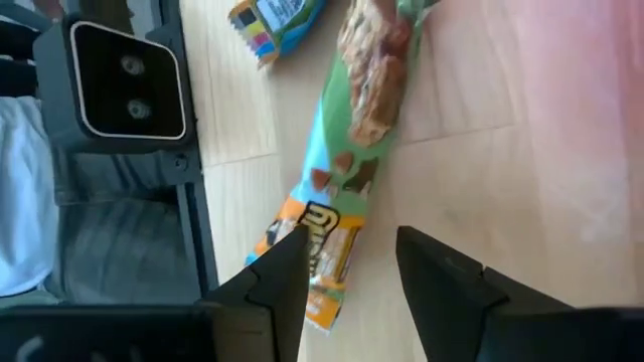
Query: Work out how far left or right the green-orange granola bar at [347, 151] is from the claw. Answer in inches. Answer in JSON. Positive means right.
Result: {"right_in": -0.1}
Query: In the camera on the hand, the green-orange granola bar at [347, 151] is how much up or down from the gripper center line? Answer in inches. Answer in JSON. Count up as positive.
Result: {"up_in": 1.1}
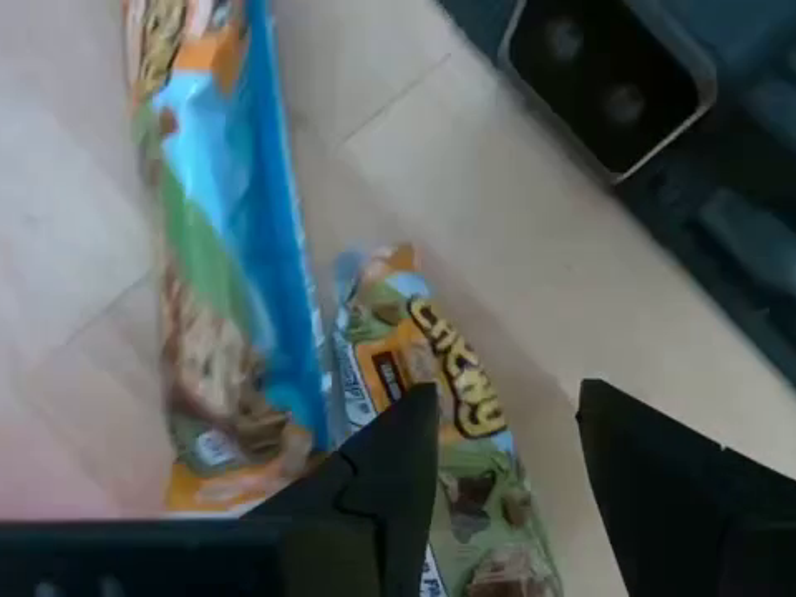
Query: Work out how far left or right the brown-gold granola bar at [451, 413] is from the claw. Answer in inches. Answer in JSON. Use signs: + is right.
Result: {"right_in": -0.4}
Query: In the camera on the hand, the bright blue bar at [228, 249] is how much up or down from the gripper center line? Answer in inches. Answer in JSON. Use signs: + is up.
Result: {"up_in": 1.2}
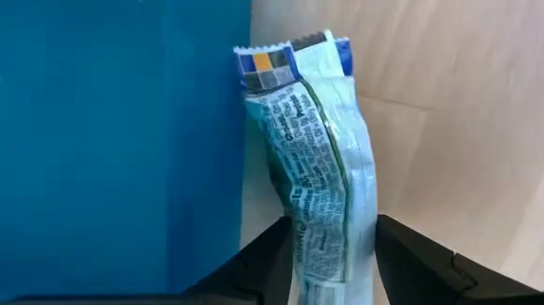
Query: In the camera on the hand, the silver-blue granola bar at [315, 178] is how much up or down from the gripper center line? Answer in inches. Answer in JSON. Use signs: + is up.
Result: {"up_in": 0.9}
